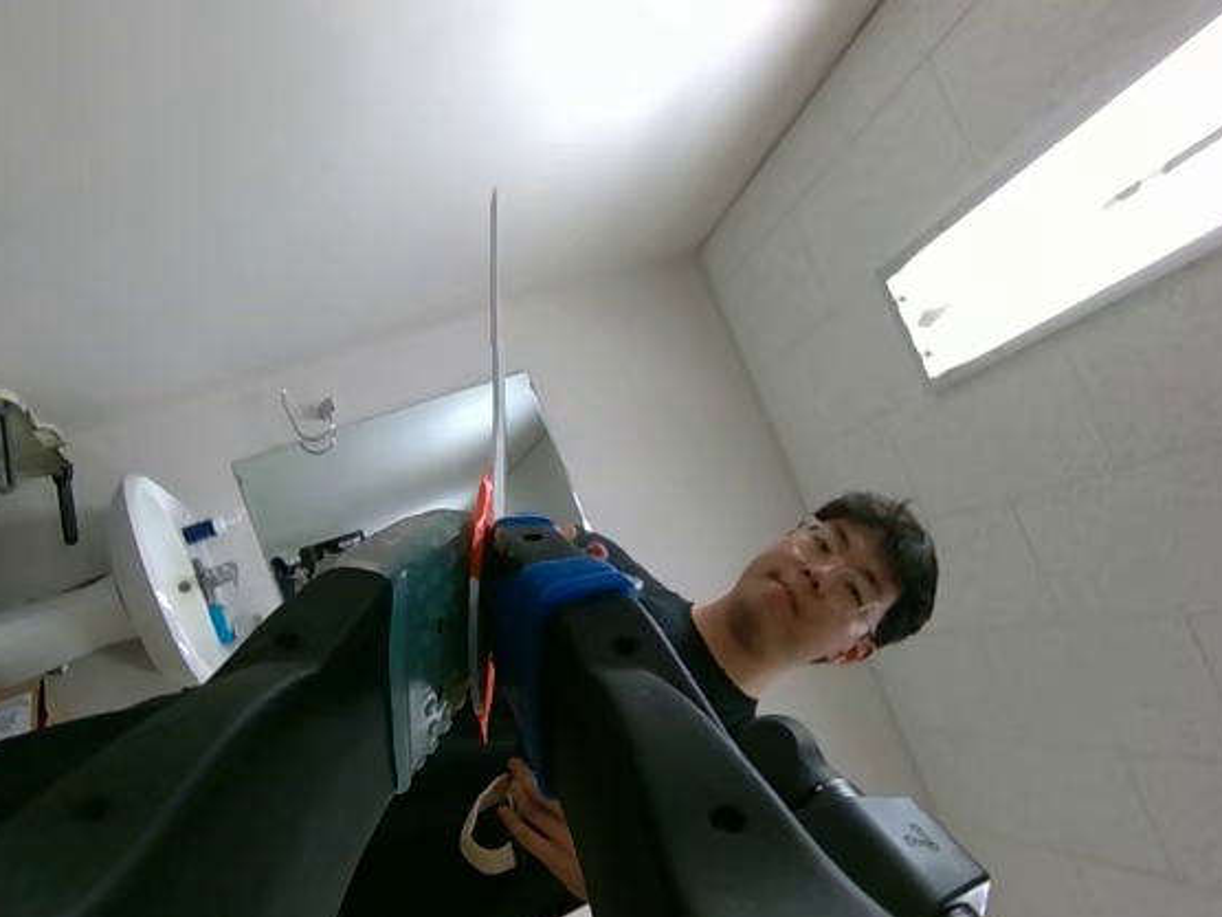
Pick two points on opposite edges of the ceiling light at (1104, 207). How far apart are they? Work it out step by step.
Physical size ≈ 28.6 cm
Edges: (1056, 145), (1150, 266)
Apparent size = √((1150 − 1056)² + (266 − 145)²) = 153 px
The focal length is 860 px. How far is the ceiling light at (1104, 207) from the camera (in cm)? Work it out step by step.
Depth = focal length × physical size ÷ apparent size = 860 × 28.6 ÷ 153 = 160.8 cm
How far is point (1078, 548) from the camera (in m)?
1.92
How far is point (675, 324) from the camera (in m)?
2.79
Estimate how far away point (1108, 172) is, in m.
1.53
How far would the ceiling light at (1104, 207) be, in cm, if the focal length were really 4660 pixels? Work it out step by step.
Depth = focal length × physical size ÷ apparent size = 4660 × 28.6 ÷ 153 = 871.1 cm
